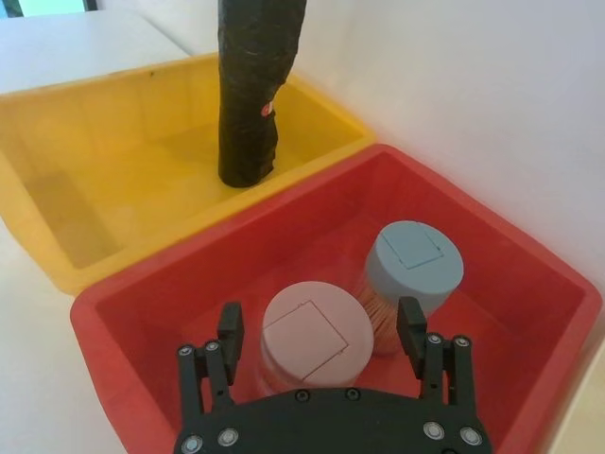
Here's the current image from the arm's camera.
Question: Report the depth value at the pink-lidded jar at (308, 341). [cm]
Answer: 16 cm

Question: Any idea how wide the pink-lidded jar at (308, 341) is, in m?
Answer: 0.05 m

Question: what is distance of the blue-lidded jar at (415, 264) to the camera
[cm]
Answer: 20 cm

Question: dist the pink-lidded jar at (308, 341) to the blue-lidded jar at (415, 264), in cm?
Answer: 8 cm

